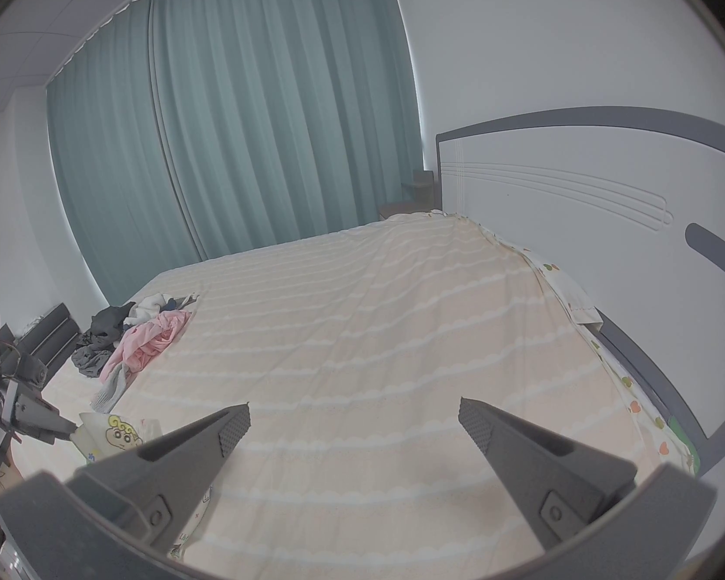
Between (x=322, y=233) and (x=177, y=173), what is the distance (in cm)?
117.1

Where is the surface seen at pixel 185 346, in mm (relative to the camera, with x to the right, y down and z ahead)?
(-513, 165, 529)

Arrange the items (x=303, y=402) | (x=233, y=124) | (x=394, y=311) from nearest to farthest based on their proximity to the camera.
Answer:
(x=303, y=402)
(x=394, y=311)
(x=233, y=124)

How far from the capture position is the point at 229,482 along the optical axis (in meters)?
0.234

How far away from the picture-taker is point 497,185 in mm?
693

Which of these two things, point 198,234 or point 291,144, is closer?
point 291,144

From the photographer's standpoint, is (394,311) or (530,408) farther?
(394,311)

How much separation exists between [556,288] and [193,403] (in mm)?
778

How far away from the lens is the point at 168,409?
0.345 m

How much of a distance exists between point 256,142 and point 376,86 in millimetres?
871

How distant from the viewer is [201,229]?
141.8cm

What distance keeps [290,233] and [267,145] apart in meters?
0.621

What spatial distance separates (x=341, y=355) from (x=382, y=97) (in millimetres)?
1596

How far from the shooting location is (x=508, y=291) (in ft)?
1.302

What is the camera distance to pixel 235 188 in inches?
52.49

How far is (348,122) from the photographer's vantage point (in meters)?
1.254

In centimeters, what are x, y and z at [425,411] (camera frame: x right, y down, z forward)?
(9.2, 17.3, 29.3)

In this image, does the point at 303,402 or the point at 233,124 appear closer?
the point at 303,402

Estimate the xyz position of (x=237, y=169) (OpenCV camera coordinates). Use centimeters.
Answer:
(-83.3, -81.9, 128.3)

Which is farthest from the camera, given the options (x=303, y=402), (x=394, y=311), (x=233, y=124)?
(x=233, y=124)

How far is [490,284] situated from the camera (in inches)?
16.55

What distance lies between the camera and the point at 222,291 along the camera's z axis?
0.822 meters

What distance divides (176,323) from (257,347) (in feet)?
1.180
